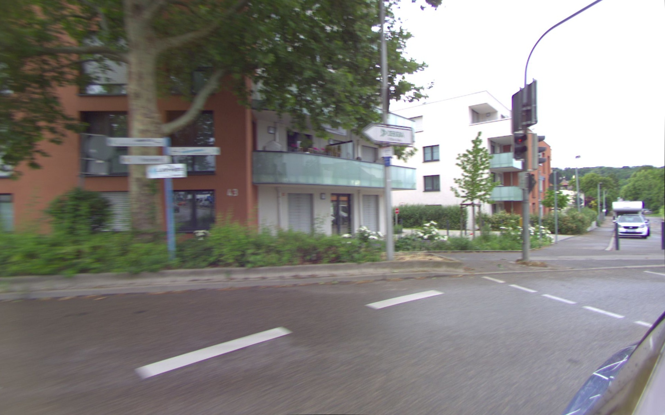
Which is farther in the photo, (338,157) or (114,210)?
(338,157)

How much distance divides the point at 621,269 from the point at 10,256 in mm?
11973

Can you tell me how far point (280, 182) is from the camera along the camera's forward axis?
13.8 meters

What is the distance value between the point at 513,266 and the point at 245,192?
900 cm

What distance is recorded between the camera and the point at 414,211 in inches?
1258

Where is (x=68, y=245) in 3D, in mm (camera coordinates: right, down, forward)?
(-4589, 719, 6083)

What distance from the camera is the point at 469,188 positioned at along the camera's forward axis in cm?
1384

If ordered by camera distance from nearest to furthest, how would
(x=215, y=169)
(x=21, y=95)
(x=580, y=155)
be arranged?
(x=21, y=95)
(x=215, y=169)
(x=580, y=155)

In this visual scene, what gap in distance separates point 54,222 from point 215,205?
673 cm

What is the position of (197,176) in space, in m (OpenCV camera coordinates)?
(-4.84, -0.95, 12.71)

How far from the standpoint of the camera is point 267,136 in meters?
15.5

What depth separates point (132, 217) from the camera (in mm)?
6975

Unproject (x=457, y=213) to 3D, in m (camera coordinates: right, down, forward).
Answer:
(11.16, 0.80, 29.55)

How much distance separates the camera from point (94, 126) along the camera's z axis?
12.8 m

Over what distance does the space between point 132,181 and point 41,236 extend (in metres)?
1.74

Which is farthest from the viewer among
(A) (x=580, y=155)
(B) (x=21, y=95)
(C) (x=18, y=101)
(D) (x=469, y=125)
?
(D) (x=469, y=125)

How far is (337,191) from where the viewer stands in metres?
18.9

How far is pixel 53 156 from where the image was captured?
1252 cm

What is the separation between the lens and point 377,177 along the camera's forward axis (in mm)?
18154

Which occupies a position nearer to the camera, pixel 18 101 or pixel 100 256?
pixel 100 256

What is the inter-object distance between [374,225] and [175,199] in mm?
12224

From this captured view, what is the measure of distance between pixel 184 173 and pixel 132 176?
6208mm
